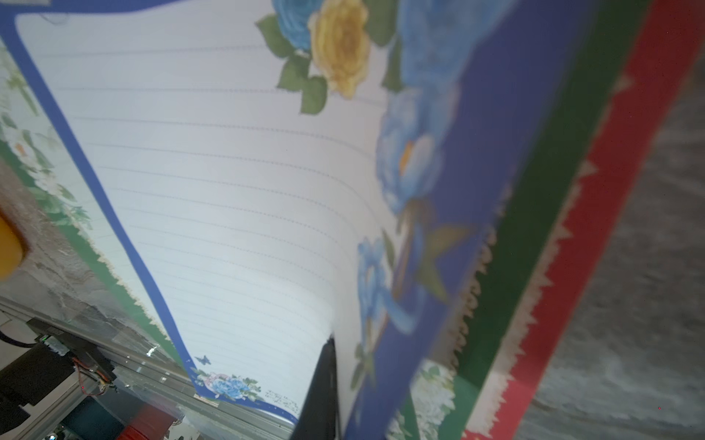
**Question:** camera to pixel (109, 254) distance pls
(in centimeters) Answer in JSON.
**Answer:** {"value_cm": 14.0}

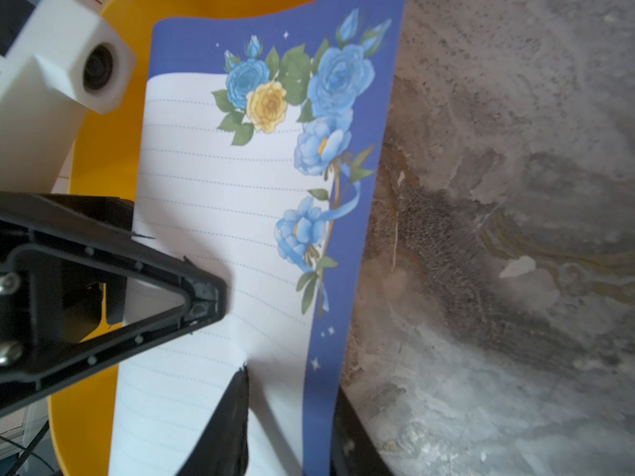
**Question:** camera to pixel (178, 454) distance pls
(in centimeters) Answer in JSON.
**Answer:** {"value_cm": 9.9}

